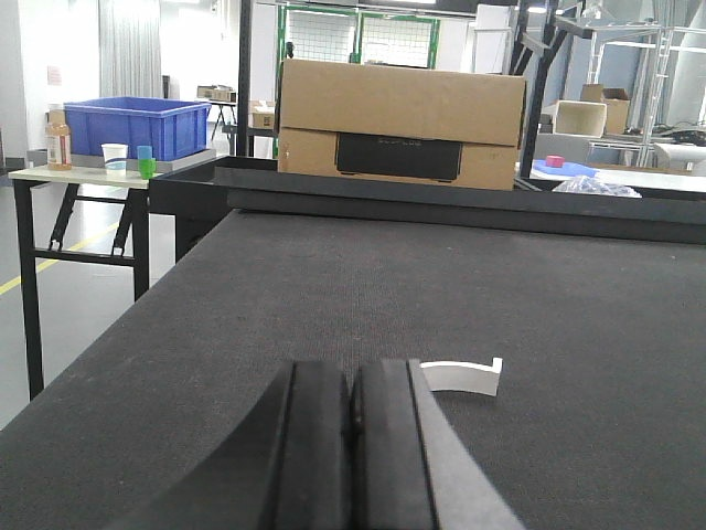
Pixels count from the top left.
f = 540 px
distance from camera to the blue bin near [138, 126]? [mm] 1525
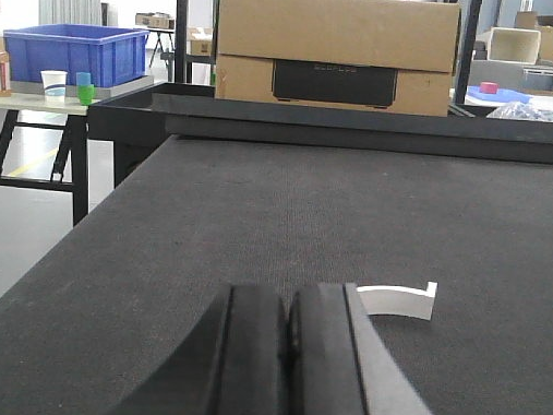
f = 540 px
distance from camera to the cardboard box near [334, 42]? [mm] 987
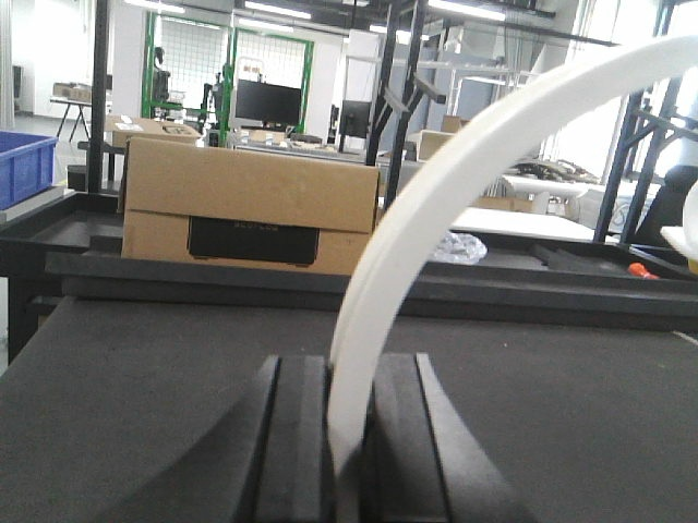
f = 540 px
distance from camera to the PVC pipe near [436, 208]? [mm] 86
